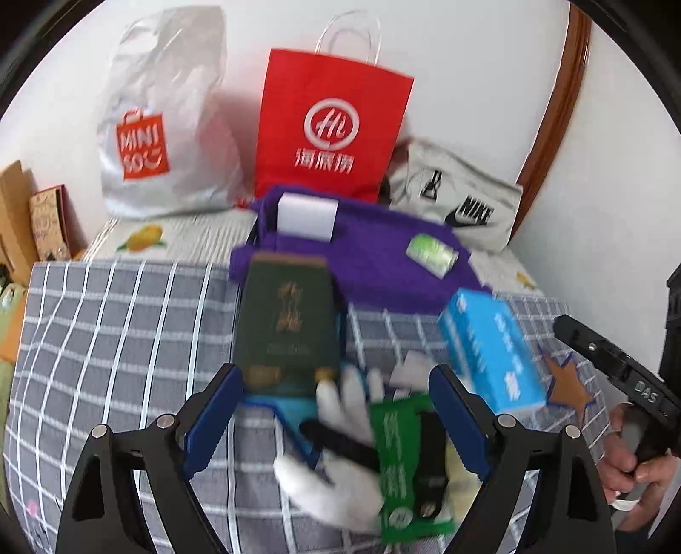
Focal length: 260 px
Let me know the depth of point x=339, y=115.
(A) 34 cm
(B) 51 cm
A
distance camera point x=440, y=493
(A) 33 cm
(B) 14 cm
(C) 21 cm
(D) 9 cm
B
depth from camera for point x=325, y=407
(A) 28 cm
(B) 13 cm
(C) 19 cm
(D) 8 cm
C
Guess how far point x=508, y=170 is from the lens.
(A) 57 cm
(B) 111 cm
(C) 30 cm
A
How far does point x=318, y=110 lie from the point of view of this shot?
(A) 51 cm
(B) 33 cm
B
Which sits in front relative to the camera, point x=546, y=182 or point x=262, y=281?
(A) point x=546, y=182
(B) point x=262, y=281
B
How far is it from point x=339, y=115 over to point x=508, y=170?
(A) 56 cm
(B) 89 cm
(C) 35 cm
A
